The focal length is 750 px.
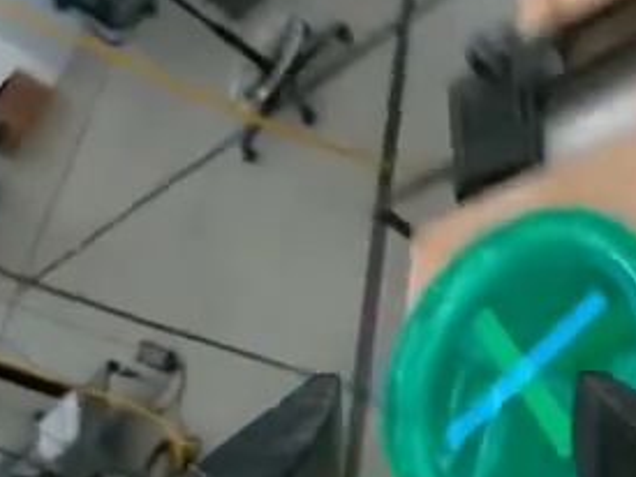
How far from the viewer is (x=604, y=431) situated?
0.088m

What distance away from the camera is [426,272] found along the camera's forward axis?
388 mm

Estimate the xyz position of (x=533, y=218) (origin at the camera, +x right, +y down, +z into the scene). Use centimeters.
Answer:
(9.8, -0.9, 33.4)

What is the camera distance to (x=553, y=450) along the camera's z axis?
28.7cm

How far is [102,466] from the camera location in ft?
8.237

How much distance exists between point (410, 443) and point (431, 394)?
2.4 cm

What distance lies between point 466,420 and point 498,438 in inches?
0.78

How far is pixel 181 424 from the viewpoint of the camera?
8.011 feet

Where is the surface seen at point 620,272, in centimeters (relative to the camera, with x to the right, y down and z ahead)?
(12.1, 1.3, 28.9)

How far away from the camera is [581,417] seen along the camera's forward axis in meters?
0.100

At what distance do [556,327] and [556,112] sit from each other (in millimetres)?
322

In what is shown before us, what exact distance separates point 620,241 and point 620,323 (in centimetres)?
3.3

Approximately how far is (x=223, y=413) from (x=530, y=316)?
2069 mm

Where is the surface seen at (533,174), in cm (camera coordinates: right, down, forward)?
(10.7, -3.2, 36.6)

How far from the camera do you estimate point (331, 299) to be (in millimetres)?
2098

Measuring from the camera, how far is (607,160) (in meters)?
0.335

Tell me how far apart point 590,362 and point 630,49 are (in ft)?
1.137

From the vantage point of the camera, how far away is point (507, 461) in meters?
0.301
